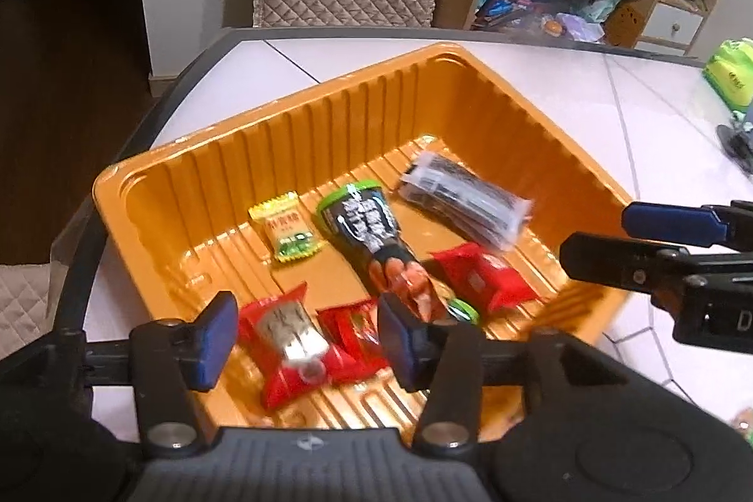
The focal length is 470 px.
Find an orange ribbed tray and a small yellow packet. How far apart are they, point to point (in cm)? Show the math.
Orange ribbed tray: pixel (222, 179), depth ≈ 26.6 cm
Small yellow packet: pixel (286, 234), depth ≈ 27.8 cm
Difference in the image plane ≈ 4.9 cm
Depth difference = 27.8 − 26.6 = 1.2 cm
Distance = √(difference in the image plane² + depth difference²) = √(4.9² + 1.2²) = 5.0 cm
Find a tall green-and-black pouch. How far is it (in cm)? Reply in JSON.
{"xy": [370, 235], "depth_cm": 27.3}
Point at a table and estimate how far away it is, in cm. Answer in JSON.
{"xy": [550, 79], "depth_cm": 44.6}
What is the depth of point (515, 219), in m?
0.29
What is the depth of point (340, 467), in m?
0.05
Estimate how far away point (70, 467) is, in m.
0.05
